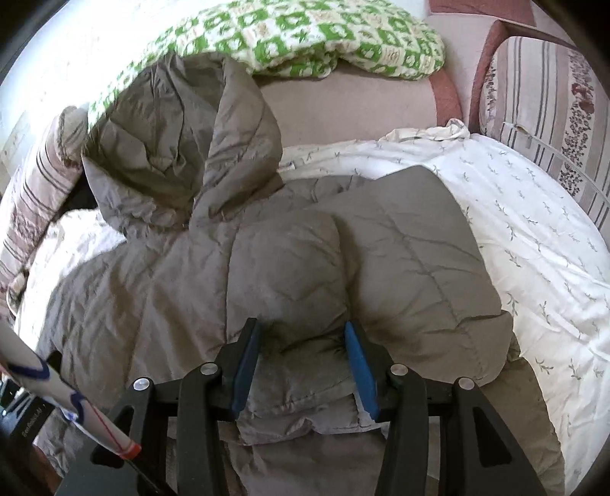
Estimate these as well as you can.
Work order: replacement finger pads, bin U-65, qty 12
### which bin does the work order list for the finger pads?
The work order lists bin U-65.

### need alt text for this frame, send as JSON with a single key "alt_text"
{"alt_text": "Wrist camera view of black gripper fingers in front of a grey-brown hooded jacket laid out on a white patterned sheet, with cushions behind it."}

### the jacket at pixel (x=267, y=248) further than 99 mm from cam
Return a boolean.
true

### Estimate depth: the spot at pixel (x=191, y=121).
245 mm

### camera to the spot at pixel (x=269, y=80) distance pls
297 mm

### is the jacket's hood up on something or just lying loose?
lying loose and empty

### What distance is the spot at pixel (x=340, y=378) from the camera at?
105 mm

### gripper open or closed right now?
The gripper is open, with a gap between its fingers.

